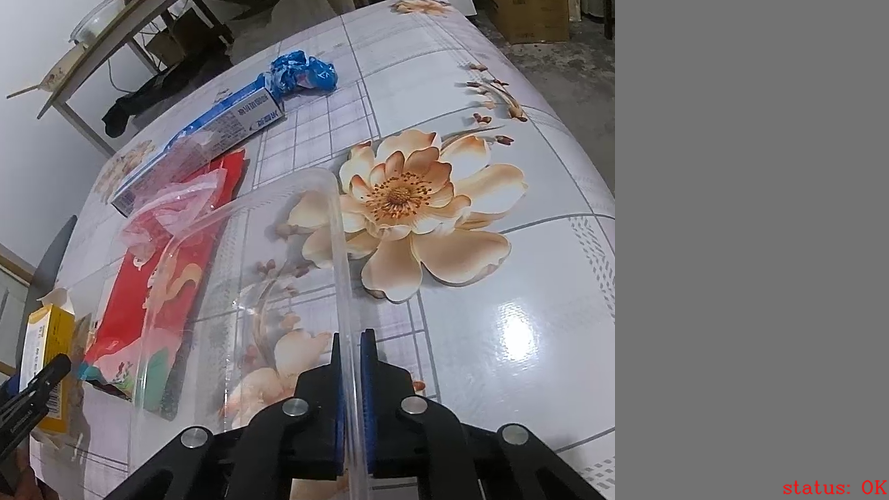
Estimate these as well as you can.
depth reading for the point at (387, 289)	6 inches
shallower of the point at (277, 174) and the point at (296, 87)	the point at (277, 174)
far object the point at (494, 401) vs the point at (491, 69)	the point at (491, 69)
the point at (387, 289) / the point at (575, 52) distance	55 inches
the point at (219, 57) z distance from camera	41 inches
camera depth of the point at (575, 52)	30 inches
